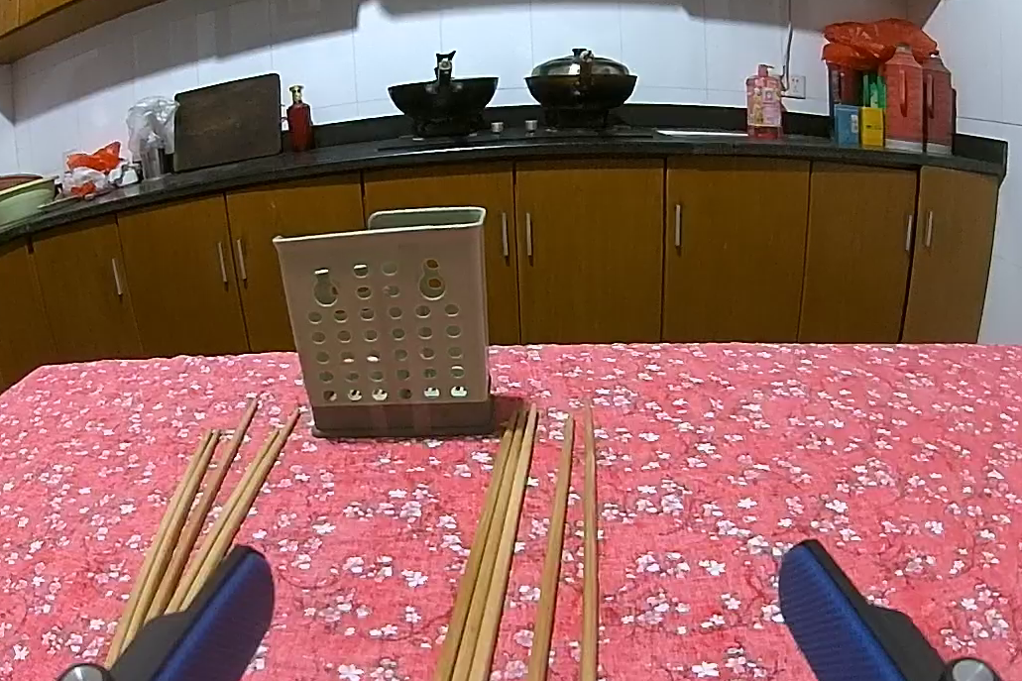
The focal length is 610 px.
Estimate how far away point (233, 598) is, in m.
0.09
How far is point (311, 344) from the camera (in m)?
0.38
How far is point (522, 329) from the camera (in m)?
1.59
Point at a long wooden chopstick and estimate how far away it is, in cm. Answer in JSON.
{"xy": [496, 476], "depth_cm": 35.4}
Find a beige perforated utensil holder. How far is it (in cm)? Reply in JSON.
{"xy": [392, 301], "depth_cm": 36.9}
